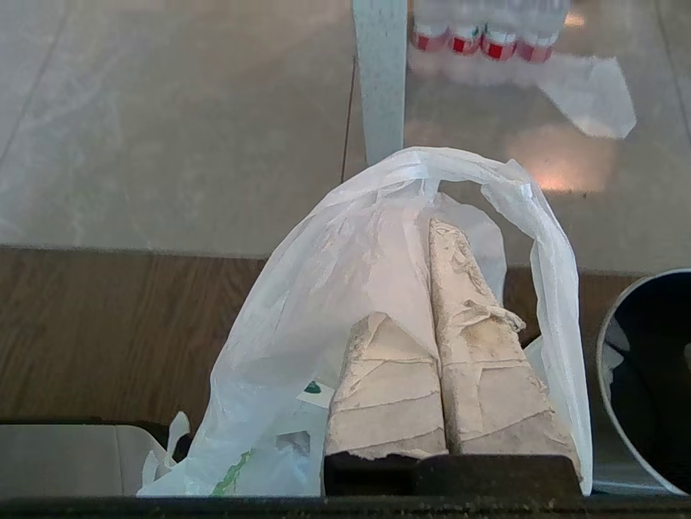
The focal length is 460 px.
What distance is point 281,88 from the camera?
2.898 ft

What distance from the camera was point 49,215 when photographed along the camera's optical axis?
0.812m

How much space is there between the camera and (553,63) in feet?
2.859

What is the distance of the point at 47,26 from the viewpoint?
0.998m

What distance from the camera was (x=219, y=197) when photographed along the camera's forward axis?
0.799 m

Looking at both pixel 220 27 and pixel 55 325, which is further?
pixel 220 27

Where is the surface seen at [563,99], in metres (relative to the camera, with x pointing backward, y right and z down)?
(-0.835, 0.406, -0.297)

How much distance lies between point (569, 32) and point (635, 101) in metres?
0.203

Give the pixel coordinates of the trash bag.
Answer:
[322, 303]

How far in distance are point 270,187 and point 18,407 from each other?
1.588 feet

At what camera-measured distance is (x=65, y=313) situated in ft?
2.424

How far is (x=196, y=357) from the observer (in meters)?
0.694

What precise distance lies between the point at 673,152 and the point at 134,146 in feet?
3.142

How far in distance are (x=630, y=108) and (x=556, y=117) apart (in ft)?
0.476

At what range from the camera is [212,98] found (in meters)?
0.887

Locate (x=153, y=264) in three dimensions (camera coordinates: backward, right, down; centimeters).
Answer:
(-75.8, -30.2, 0.9)

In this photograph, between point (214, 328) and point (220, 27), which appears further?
point (220, 27)
